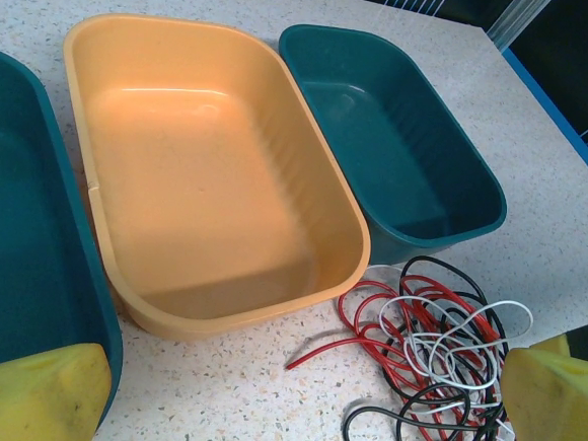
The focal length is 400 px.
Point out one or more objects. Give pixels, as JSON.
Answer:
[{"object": "cables", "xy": [430, 357]}]

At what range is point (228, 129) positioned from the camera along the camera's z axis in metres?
0.353

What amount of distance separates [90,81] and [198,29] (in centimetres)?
9.2

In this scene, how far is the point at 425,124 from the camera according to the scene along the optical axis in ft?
1.340

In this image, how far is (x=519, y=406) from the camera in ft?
0.280

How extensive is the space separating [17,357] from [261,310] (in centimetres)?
13.2

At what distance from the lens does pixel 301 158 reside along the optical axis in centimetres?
31.4

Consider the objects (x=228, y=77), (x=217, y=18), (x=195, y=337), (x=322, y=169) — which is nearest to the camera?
(x=195, y=337)

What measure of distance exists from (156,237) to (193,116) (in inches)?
4.95

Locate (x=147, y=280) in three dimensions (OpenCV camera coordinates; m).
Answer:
(-0.095, 0.039, 0.256)

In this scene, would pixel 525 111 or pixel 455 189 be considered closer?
pixel 455 189

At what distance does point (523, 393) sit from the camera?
0.084 m

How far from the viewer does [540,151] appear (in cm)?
56.6

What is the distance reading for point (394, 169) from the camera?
411 mm

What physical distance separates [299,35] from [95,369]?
0.355m

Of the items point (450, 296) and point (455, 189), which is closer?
point (450, 296)

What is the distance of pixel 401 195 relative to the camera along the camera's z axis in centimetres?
39.4

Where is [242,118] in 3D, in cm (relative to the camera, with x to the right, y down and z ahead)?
(-4.7, -9.4, 36.5)
